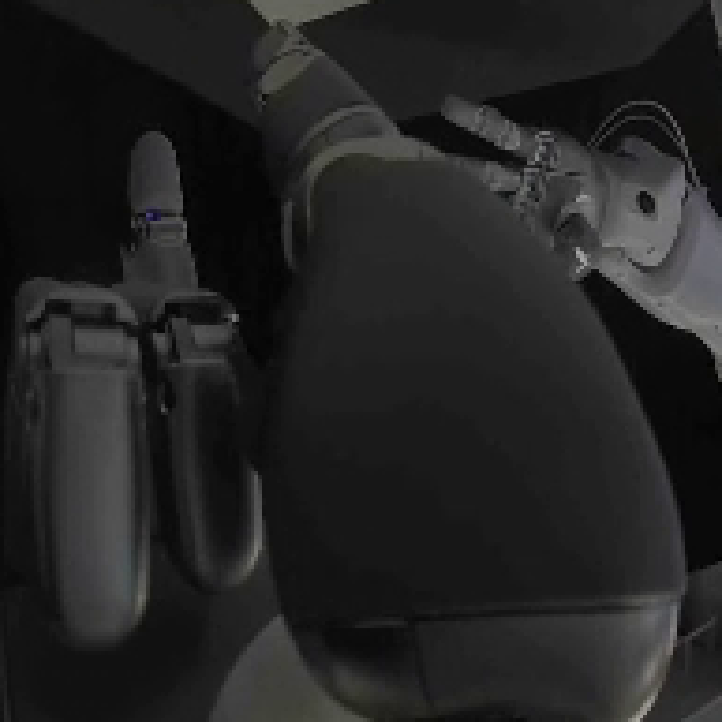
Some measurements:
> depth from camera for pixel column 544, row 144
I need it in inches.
Estimated at 14.9 in.
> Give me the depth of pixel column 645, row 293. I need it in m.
I'd say 0.474 m.
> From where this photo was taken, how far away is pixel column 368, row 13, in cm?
I'd estimate 37.9 cm.
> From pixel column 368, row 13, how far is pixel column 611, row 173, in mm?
Somewhere around 238 mm.
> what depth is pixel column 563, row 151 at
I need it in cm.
That's 38.6 cm.
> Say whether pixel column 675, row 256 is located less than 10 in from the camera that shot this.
no
